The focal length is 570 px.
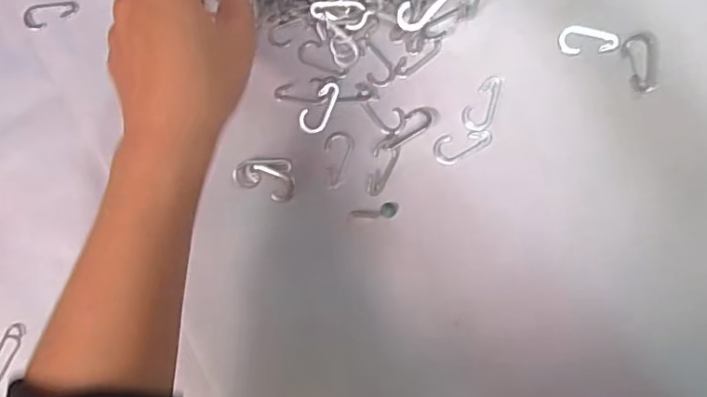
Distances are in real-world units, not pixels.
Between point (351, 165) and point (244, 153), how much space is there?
0.071 m

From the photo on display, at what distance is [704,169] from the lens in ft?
1.212

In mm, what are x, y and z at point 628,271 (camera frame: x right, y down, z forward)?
(163, 42, 357)

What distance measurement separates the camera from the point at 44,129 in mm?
357

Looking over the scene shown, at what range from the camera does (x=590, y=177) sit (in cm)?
36.9

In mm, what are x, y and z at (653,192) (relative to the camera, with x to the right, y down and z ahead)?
(183, -4, 367)

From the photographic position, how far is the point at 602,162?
0.370m

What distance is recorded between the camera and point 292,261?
0.363 m

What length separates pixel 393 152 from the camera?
36.9 cm

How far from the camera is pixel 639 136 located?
1.226 feet

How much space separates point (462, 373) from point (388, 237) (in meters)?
0.092

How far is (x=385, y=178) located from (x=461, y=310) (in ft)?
0.308

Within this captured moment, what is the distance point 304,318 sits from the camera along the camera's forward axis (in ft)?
1.181

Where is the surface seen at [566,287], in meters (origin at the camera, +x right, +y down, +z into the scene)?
(0.126, 0.053, 0.357)

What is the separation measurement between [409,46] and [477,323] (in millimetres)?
181

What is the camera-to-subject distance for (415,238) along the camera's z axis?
0.365 meters

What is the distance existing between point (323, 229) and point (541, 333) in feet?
0.476
